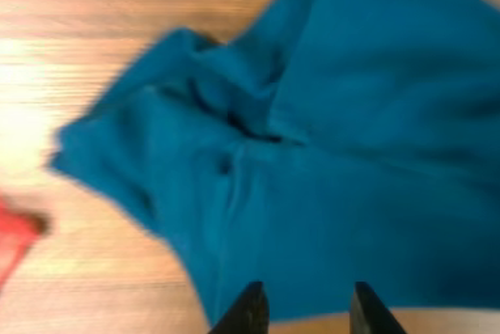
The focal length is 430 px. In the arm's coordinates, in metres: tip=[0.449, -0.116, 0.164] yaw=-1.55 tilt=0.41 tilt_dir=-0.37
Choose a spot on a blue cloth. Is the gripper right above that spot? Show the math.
Blue cloth: at (435, 149)
Spot straight below the gripper: (265, 188)
Offset right in the picture ≈ 0.106 m
Offset up in the picture ≈ 0.023 m
Picture right, in the arm's axes = (cos(yaw), sin(yaw)) = (cos(-1.55), sin(-1.55)) = (0.021, -1.000)
Picture up, in the arm's axes = (-sin(yaw), cos(yaw)) = (1.000, 0.021)
Move = offset right × picture right + offset up × picture up = 0.106 × (0.021, -1.000) + 0.023 × (1.000, 0.021) = (0.025, -0.106) m
Goal = tip + move = (0.449, -0.116) + (0.025, -0.106) = (0.474, -0.222) m
Distance to move = √(0.025² + (-0.106)²) = 0.109 m
Lined up (within 0.02 m)? 0.109 ≥ 0.02, so no
